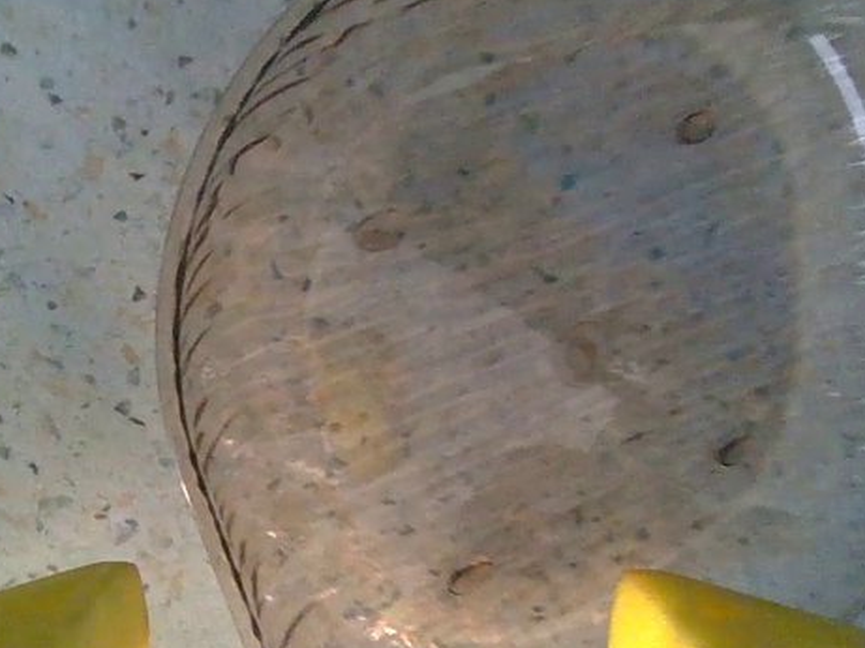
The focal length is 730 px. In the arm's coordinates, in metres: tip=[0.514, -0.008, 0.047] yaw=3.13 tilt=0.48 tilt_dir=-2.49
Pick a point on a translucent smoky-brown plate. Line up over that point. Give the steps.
Translucent smoky-brown plate: at (516, 359)
Where the gripper would land: (307, 515)
Offset right in the picture ≈ 0.038 m
Offset up in the picture ≈ 0.023 m
Picture right, in the arm's axes = (cos(yaw), sin(yaw)) = (cos(3.13), sin(3.13)) = (-1.000, 0.012)
Picture up, in the arm's axes = (-sin(yaw), cos(yaw)) = (-0.012, -1.000)
Move = offset right · picture right + offset up · picture up = 0.038 · (-1.000, 0.012) + 0.023 · (-0.012, -1.000) = (-0.038, -0.023) m
Goal = tip + move = (0.514, -0.008) + (-0.038, -0.023) = (0.476, -0.031) m
Length of the move = √((-0.038)² + (-0.023)²) = 0.044 m
Lined up already (within 0.02 m)? 0.044 ≥ 0.02, so no
